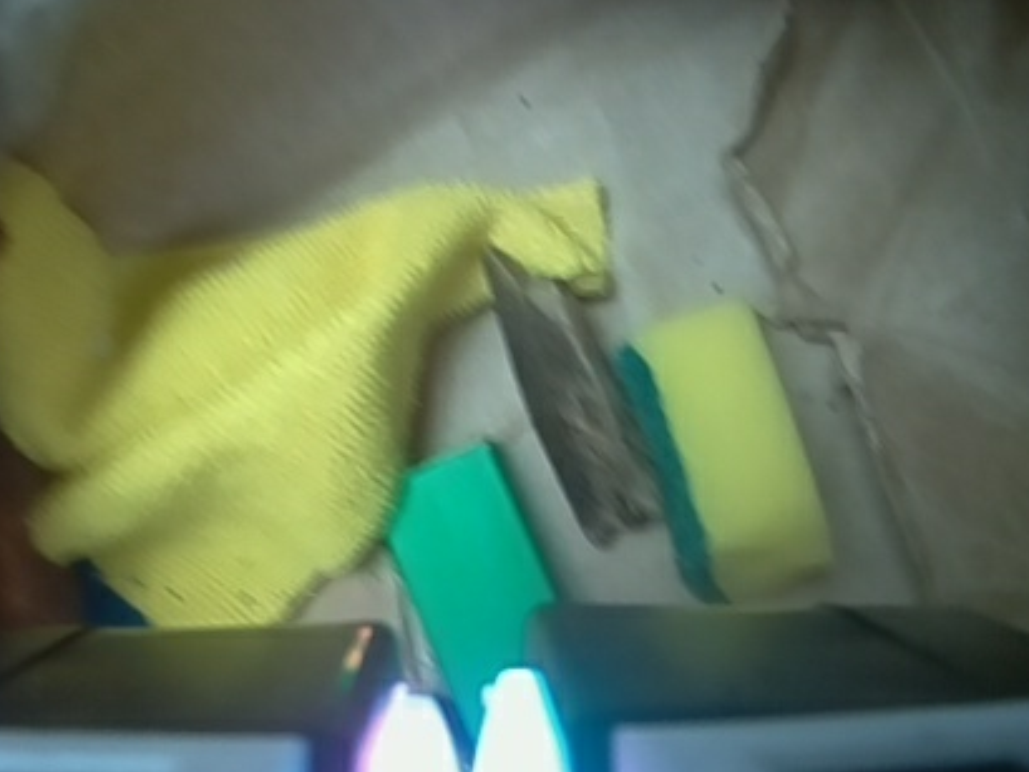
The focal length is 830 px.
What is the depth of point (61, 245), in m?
0.175
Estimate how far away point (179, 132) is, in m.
0.189
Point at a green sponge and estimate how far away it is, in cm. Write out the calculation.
Position in the image: (745, 514)
Opposite edges: (683, 317), (766, 586)
Size in the image = √((766 − 683)² + (586 − 317)²) = 282 px
True size ≈ 5.4 cm
Distance from the camera = focal length × true size ÷ size in the image = 830 × 5.4 ÷ 282 = 15.9 cm
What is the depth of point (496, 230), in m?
0.178
